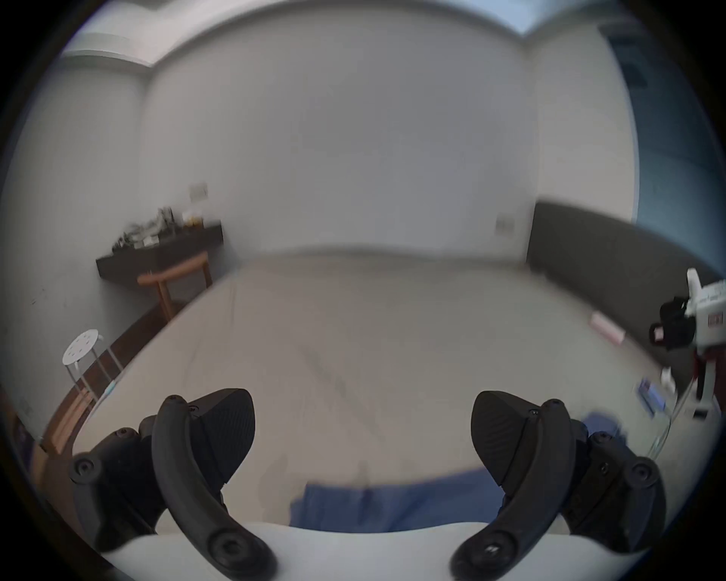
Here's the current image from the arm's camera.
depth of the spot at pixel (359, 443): 32cm
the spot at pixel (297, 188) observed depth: 118cm
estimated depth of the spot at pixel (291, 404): 39cm
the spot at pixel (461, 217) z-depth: 127cm
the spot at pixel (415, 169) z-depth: 115cm
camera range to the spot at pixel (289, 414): 37cm
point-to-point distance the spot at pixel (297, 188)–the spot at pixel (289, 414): 123cm
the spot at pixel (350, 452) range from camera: 30cm
